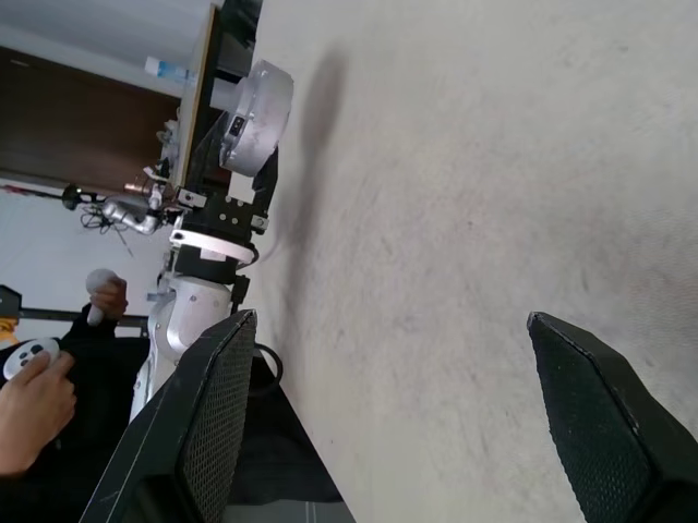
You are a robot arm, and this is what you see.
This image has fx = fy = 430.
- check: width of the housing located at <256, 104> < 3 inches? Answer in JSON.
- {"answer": true}
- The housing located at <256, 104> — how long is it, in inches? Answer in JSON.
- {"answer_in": 3.4}
